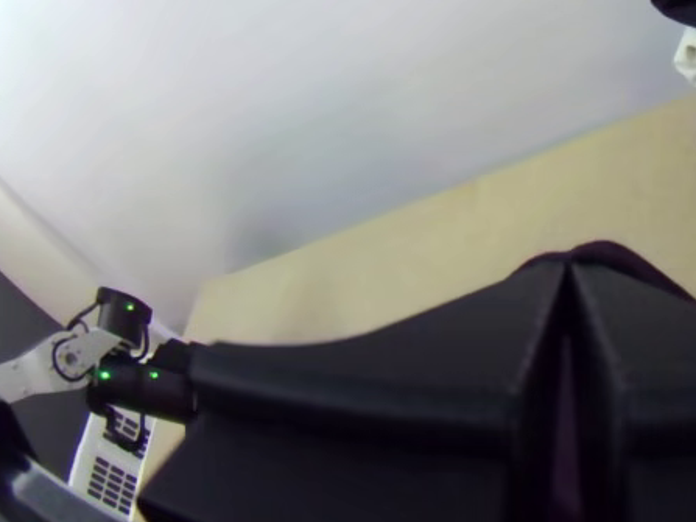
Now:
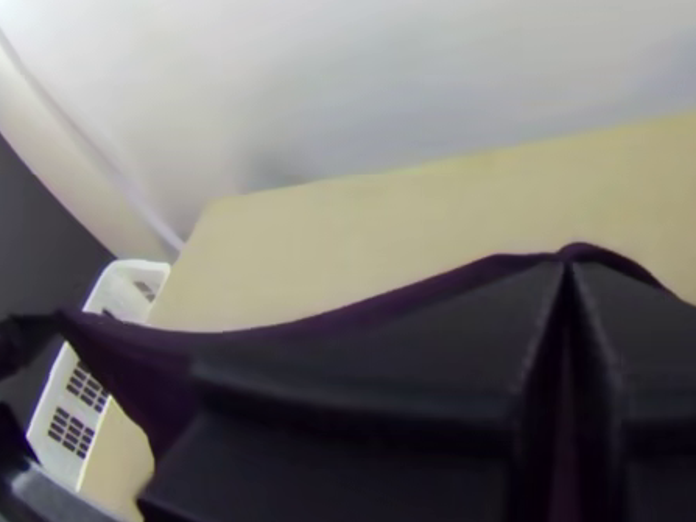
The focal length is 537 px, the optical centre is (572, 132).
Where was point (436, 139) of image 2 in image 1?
[415, 186]
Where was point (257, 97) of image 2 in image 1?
[238, 174]
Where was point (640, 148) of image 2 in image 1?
[607, 153]
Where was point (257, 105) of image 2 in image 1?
[238, 181]
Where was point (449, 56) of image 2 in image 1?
[417, 105]
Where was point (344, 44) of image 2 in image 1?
[317, 109]
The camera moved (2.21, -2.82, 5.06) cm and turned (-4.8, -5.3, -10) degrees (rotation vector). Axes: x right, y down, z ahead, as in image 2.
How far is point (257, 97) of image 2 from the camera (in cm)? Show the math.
Match in image 1: (238, 174)
Lens distortion: too large to triangulate
Depth ≈ 67.4 cm
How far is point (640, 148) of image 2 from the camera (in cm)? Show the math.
Match in image 1: (607, 153)
Lens distortion: small
With the camera's turn undone = (607, 153) rotated by (4.8, 5.3, 10) degrees = (657, 118)
Disparity in y = 118 - 148 = -30 px
Pixels from centre = 118 - 132 = -14 px
Depth = (focal length · move down - pixels from centre · move ahead) / disparity = (537 · (-2.82) - (-14) · 5.06) / (-30) = (-1514.34 - (-70.84)) / (-30) = -1443.5 / (-30) = 48.1 cm
